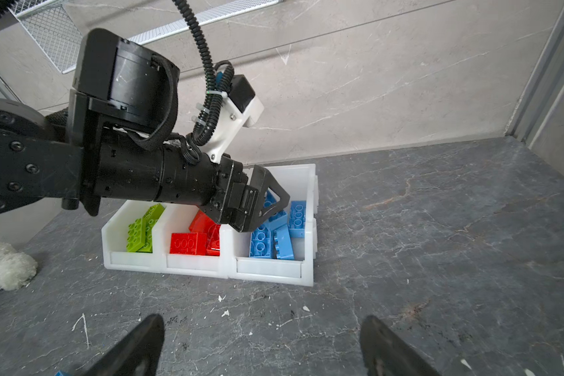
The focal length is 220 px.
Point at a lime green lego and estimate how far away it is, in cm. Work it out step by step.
Location: (136, 240)
Endpoints: (135, 251), (139, 218)
Size in the image = √((139 − 135)² + (251 − 218)²) = 33 px
Actual size ≈ 6.3 cm
Depth = focal length × actual size ÷ size in the image = 220 × 6.3 ÷ 33 = 42.0 cm
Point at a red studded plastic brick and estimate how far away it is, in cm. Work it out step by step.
Location: (189, 242)
Endpoints: (170, 242), (206, 244)
Size in the image = √((206 − 170)² + (244 − 242)²) = 36 px
Actual size ≈ 6.0 cm
Depth = focal length × actual size ÷ size in the image = 220 × 6.0 ÷ 36 = 36.7 cm
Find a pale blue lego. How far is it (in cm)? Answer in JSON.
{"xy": [299, 205], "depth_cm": 38.7}
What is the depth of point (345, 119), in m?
0.50
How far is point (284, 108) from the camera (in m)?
0.51
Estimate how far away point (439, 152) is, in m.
0.44
